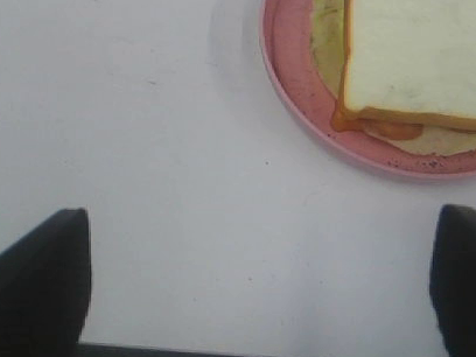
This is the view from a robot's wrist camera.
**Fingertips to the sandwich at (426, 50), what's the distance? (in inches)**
Measured from the fingertips, the sandwich at (426, 50) is 11.0in away.

